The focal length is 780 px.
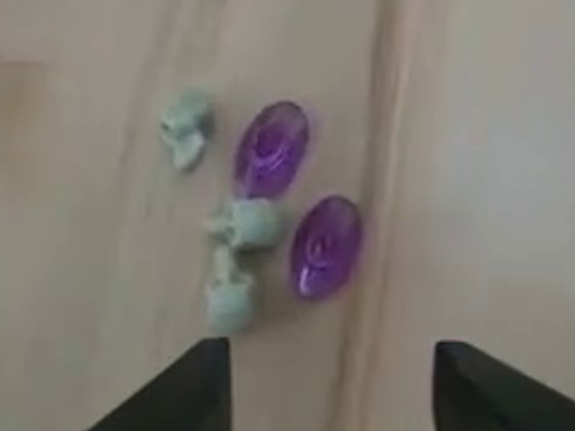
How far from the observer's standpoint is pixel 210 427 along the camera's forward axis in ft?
0.266

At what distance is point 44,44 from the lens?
0.191 metres

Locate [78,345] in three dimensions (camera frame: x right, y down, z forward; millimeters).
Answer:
(-51, 32, 187)

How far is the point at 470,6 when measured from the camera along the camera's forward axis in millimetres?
182

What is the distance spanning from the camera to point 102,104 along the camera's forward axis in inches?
7.44

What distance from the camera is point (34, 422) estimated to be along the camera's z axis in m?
0.187

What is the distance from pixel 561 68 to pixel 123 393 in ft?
0.416

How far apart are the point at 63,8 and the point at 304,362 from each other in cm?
10.4

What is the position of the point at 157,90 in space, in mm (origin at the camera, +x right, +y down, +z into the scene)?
(-32, -30, 188)

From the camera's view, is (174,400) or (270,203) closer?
(174,400)

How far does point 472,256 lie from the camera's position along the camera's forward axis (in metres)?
0.179

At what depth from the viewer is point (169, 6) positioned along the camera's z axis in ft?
0.619

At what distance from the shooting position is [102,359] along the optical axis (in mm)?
186

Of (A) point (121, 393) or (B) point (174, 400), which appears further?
(A) point (121, 393)

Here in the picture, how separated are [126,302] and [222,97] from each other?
5.4 centimetres

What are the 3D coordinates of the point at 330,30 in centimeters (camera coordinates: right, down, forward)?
(1.0, -4.3, 18.5)

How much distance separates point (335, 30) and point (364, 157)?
3.1 centimetres

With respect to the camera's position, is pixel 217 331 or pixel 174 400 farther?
pixel 217 331

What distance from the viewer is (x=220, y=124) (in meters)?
0.186

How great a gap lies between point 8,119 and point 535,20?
0.418 feet
